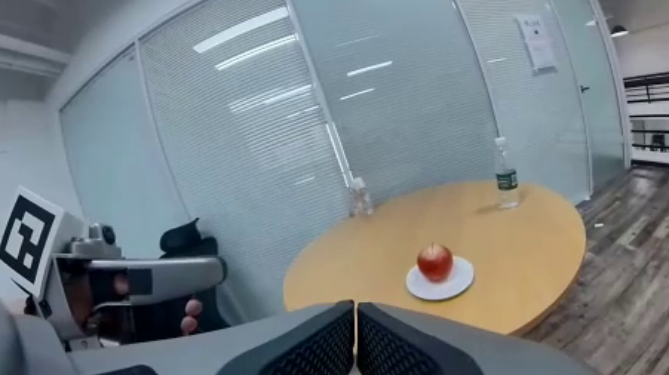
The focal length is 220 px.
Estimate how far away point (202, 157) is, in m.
1.195
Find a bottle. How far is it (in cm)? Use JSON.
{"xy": [506, 177], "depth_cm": 62.0}
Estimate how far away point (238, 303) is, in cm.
135.3
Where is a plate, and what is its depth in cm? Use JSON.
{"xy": [457, 286], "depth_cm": 41.6}
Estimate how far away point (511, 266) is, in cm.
41.3
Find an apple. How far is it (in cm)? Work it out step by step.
Pixel: (436, 263)
Edges: (435, 243), (435, 282)
Span in the image = 282 - 243 = 39 px
True span ~ 8.2 cm
Distance from the camera = focal length * true span / span in the image = 220 * 8.2 / 39 = 46.3 cm
